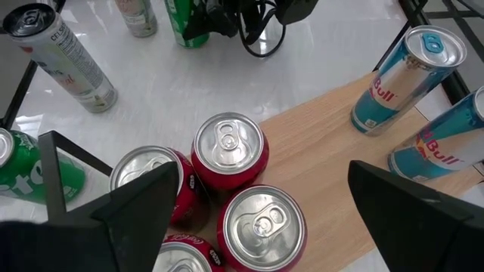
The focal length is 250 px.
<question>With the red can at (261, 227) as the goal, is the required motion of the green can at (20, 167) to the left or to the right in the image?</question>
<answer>right</answer>
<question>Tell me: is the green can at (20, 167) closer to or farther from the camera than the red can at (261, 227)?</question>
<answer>farther</answer>
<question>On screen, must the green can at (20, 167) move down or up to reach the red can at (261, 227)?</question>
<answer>down</answer>
